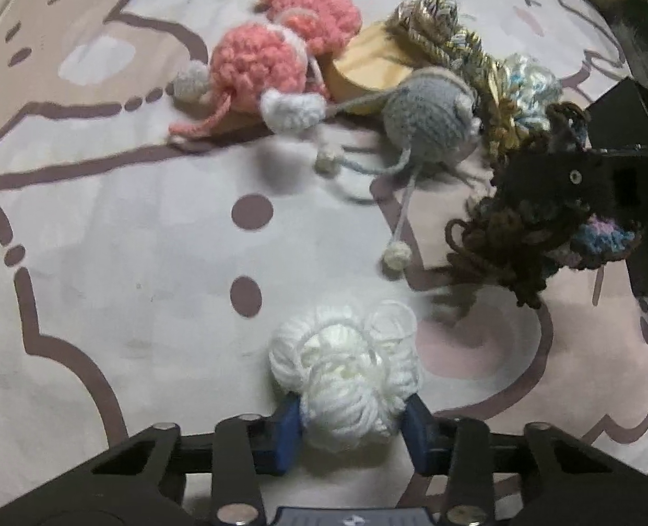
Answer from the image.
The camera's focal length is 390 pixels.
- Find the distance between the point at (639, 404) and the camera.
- ~21 centimetres.
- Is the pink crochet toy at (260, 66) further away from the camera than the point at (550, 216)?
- Yes.
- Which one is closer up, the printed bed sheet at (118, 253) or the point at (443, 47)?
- The printed bed sheet at (118, 253).
